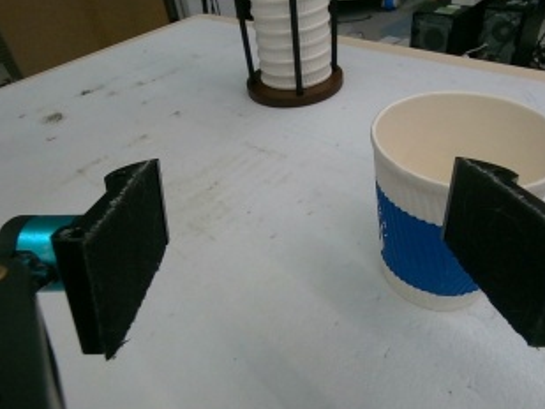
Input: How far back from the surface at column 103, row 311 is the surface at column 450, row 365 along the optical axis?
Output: Around 4.1 in.
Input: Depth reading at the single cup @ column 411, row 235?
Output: Around 6.7 in.
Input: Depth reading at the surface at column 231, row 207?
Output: Around 11.3 in.
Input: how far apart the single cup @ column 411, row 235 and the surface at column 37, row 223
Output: Around 5.6 in.
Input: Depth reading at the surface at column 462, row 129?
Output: Around 7.6 in.
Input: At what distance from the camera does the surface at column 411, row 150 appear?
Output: Around 7.9 in.
